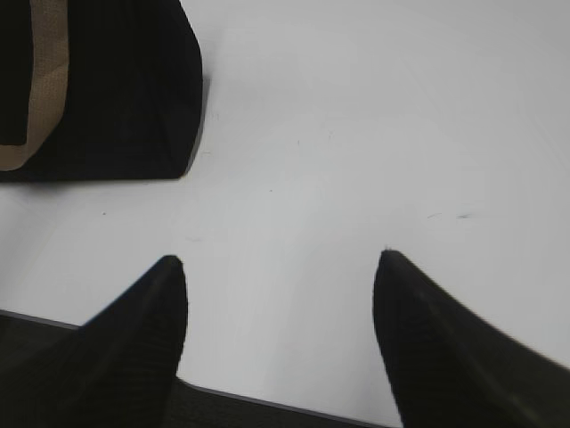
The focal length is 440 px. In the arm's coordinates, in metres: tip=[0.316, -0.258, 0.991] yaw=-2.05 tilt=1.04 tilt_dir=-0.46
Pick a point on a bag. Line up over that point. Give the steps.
Bag: at (108, 89)
Where the gripper would land: (288, 423)
Gap right in the image ≈ -0.135 m
Gap up in the image ≈ 0.224 m
Image right, in the arm's axes = (cos(yaw), sin(yaw)) = (cos(-2.05), sin(-2.05)) = (-0.461, -0.887)
Image up, in the arm's axes = (-sin(yaw), cos(yaw)) = (0.887, -0.461)
Move = gap right * image right + gap up * image up = -0.135 * (-0.461, -0.887) + 0.224 * (0.887, -0.461) = (0.261, 0.016) m
Target = tip + move = (0.316, -0.258) + (0.261, 0.016) = (0.577, -0.242) m
Length of the move = sqrt(0.261^2 + 0.016^2) = 0.261 m
Lined up already (within 0.02 m)? 0.261 >= 0.02, so no
